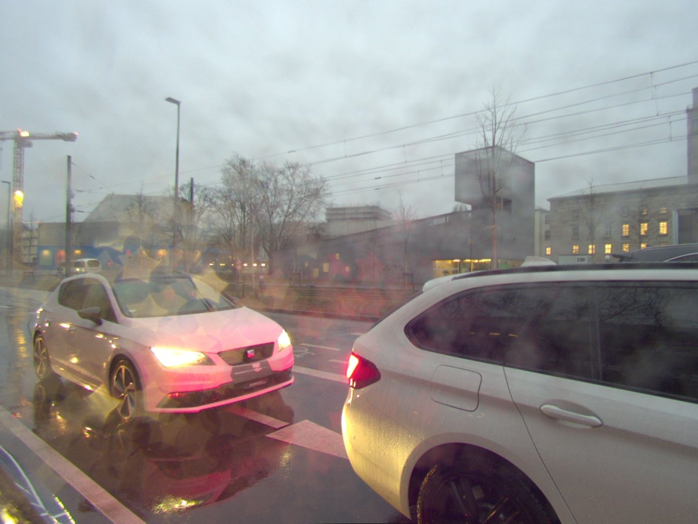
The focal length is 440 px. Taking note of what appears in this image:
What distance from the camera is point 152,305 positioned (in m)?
6.83

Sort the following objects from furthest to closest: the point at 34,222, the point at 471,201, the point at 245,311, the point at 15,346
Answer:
the point at 471,201, the point at 34,222, the point at 15,346, the point at 245,311

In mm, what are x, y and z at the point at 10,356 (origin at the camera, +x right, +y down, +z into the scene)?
(-5830, 1576, 7815)

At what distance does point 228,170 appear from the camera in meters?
74.1

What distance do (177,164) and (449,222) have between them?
3115 cm

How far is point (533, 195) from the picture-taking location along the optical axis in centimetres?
4801

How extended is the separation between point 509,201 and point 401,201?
2252 centimetres

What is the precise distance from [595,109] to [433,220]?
46.1 metres

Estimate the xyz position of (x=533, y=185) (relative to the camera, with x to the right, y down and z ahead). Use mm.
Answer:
(20940, -8410, 48298)

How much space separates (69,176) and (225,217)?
1514 inches

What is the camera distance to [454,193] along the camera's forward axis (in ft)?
147

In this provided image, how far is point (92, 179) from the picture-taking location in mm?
36191

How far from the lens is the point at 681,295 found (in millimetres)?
1618

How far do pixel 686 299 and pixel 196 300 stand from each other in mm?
6062

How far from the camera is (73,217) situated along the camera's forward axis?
30.8m

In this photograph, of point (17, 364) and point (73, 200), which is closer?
point (17, 364)

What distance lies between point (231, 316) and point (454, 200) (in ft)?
139

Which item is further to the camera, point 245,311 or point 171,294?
point 171,294

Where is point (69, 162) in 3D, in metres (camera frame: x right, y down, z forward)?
(-21.61, -7.50, 34.76)

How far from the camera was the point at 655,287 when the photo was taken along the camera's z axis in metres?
1.68

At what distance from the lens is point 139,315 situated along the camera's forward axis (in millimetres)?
6809

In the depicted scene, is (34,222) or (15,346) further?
(34,222)

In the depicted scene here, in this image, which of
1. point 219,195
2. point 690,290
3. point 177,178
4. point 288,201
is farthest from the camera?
point 288,201
